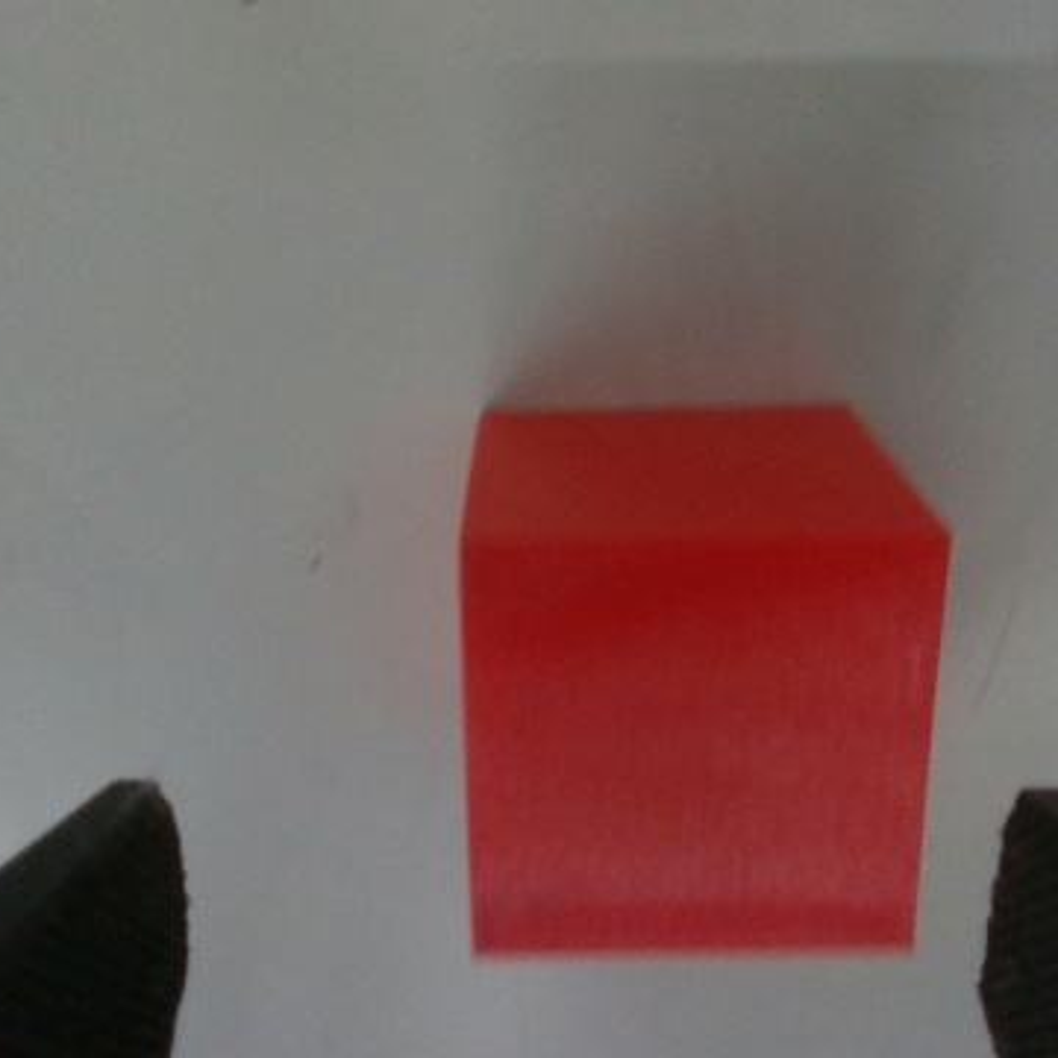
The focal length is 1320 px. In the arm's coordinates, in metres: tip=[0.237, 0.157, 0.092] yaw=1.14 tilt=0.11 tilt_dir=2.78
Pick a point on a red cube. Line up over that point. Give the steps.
Red cube: pixel (703, 677)
Where the gripper would land: (575, 817)
Error right in the image ≈ 0.013 m
Error up in the image ≈ 0.015 m
Image right, in the arm's axes = (cos(yaw), sin(yaw)) = (cos(1.14), sin(1.14)) = (0.418, 0.909)
Image up, in the arm's axes = (-sin(yaw), cos(yaw)) = (-0.909, 0.418)
Move = error right × image right + error up × image up = 0.013 × (0.418, 0.909) + 0.015 × (-0.909, 0.418) = (-0.008, 0.018) m
New position = tip + move = (0.237, 0.157) + (-0.008, 0.018) = (0.229, 0.175) m
Length of the move = √((-0.008)² + 0.018²) = 0.01970 m
Lined up before moving (within 0.02 m)? 0.01970 < 0.02, so yes
